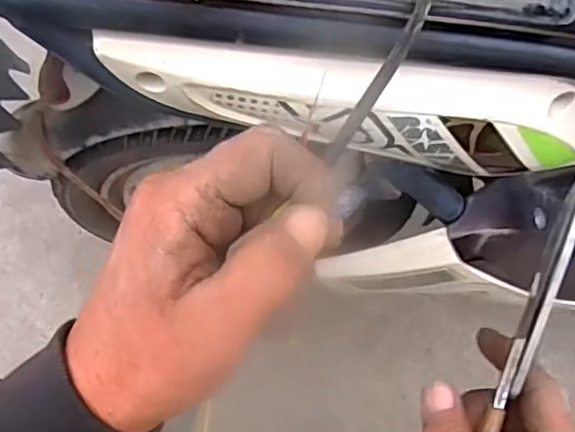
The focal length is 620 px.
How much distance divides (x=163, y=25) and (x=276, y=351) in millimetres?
569

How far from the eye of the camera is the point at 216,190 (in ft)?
0.69

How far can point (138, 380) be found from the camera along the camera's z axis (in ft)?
0.67

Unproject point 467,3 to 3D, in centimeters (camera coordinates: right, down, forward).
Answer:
(8.0, -9.4, 30.3)

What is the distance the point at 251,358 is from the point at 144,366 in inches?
23.35

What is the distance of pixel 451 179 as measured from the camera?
1.432ft

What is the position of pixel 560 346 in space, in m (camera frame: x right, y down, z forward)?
(0.357, 0.174, 0.831)

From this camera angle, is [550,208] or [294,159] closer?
[294,159]

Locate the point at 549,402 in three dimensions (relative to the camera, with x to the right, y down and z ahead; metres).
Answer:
(0.123, 0.089, 0.295)

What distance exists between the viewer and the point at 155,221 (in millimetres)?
206

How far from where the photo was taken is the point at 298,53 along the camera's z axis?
0.30m

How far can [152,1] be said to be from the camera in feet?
0.90

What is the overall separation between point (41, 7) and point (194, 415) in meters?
0.59

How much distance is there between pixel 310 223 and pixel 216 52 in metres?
0.12

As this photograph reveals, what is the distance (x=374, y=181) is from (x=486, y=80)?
109 millimetres

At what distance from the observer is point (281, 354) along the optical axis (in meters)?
0.79

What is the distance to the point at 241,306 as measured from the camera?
7.58 inches

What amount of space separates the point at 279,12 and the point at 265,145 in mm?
97

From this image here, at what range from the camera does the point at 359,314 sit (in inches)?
32.03
